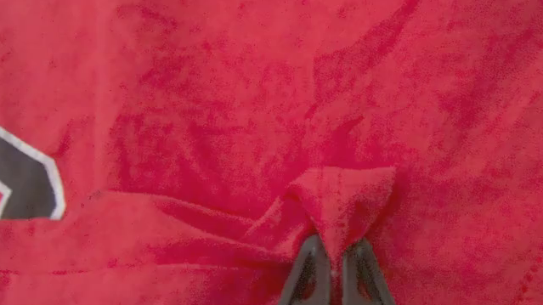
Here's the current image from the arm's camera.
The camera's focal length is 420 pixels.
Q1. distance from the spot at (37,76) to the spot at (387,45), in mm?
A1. Somewhere around 111 mm.

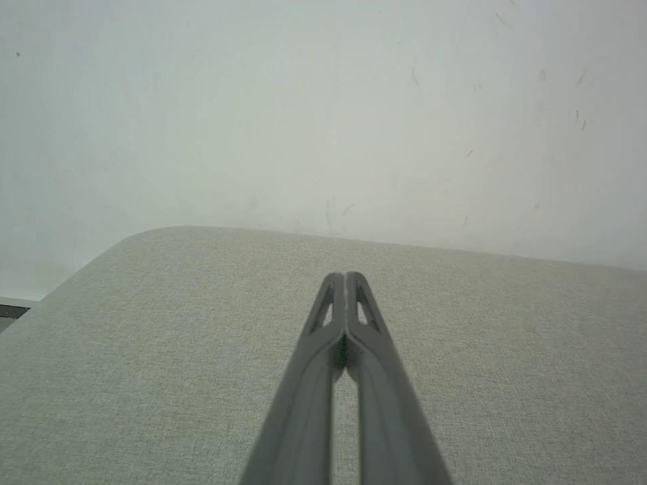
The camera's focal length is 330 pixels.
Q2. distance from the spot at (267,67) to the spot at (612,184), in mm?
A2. Somewhere around 636 mm.

